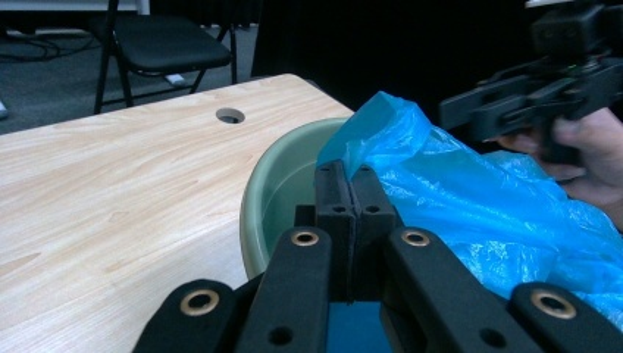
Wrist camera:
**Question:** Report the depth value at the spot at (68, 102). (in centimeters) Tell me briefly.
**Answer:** The z-distance from the camera to the spot at (68, 102) is 137.5 centimetres.

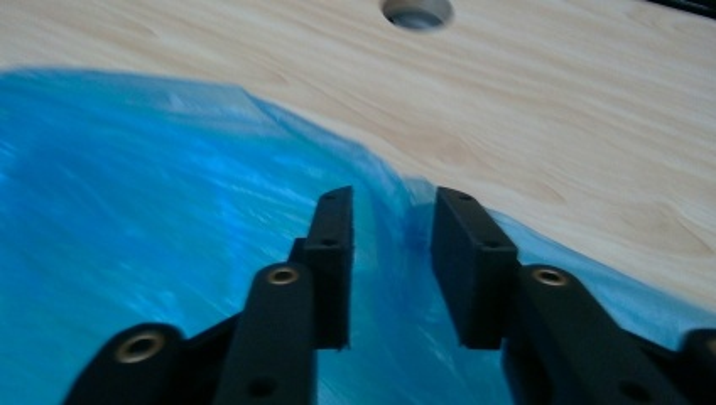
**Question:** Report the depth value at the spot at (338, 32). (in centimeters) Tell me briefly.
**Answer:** The z-distance from the camera to the spot at (338, 32) is 23.6 centimetres.

